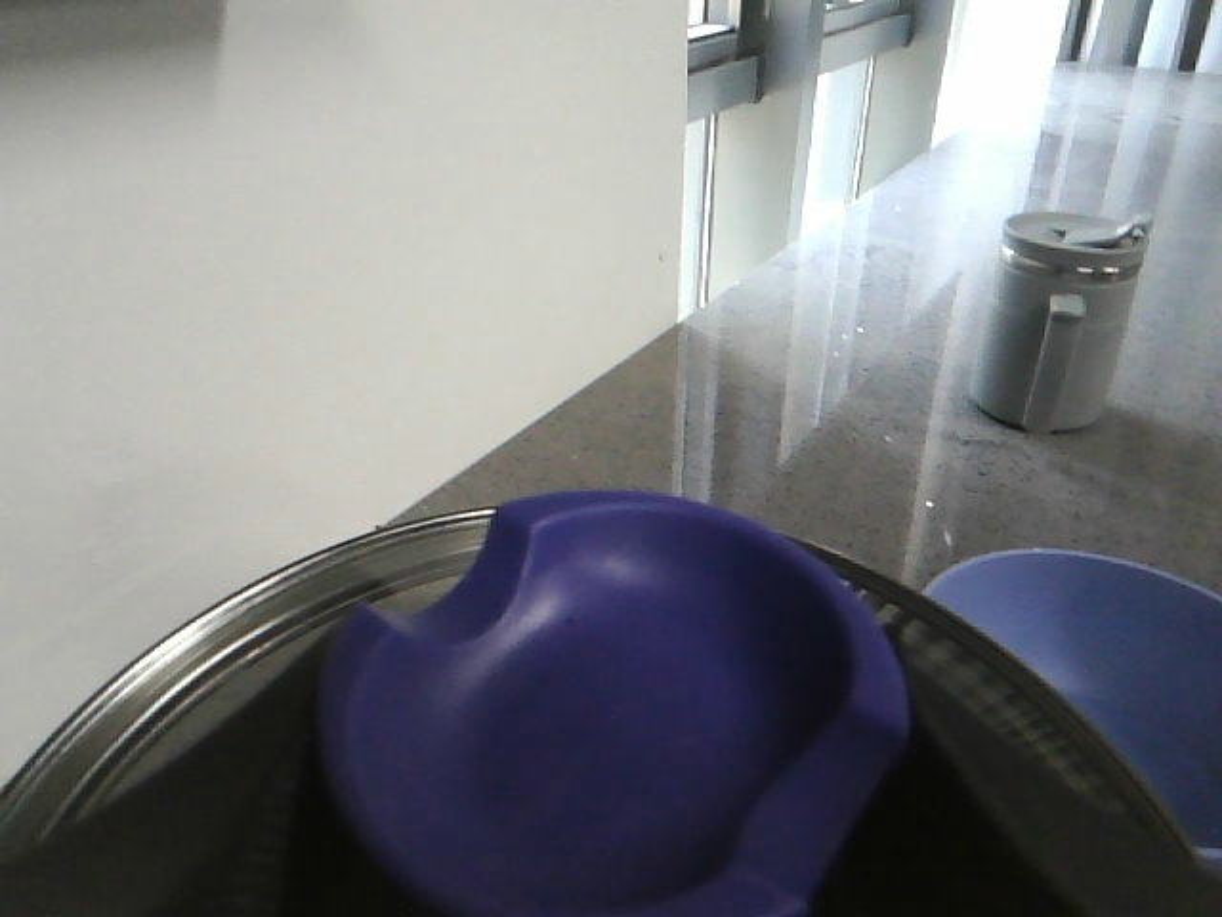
Q1. Quick question, how long is the grey canister?
A1. 15 centimeters end to end.

